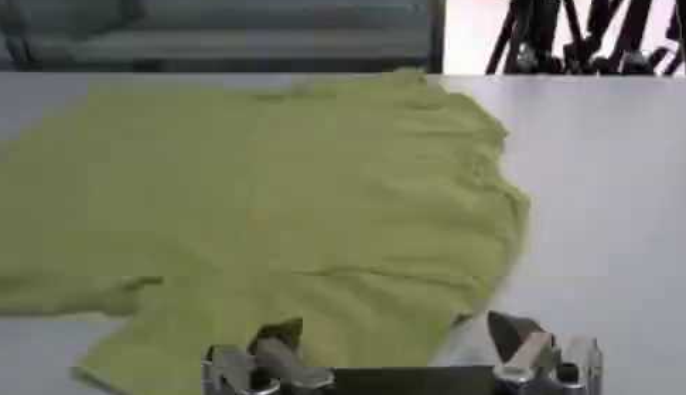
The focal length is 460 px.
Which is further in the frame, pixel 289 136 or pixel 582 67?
pixel 582 67

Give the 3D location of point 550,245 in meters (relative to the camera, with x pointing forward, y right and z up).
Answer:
(0.289, 0.136, -0.031)

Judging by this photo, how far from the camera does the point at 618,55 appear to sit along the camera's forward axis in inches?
43.84

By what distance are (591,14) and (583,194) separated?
98.0 cm

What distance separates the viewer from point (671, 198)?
32.0 centimetres

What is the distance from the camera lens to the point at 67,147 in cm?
42.9

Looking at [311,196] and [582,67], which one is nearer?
[311,196]

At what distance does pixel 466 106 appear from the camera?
47.3 centimetres

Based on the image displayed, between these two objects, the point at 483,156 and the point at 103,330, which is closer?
the point at 103,330

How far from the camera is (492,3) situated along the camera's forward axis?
1.34 meters

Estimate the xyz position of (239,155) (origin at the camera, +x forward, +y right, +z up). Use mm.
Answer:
(400, -85, 35)

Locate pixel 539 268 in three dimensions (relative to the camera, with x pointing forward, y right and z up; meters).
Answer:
(0.272, 0.121, -0.043)

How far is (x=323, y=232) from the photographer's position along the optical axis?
0.993ft

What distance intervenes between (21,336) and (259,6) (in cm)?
121.1

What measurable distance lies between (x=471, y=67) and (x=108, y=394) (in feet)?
4.62

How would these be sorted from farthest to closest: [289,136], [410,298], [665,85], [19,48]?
[19,48] → [665,85] → [289,136] → [410,298]

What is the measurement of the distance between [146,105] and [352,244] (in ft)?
1.08

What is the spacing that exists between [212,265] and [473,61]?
132.9 centimetres

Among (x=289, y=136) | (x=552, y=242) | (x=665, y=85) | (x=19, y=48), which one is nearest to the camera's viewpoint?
(x=552, y=242)

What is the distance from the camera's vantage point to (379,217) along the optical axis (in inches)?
12.39

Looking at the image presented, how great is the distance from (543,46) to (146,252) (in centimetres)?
103.6

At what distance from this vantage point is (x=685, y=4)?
109.9 centimetres

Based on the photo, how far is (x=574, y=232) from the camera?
0.974ft
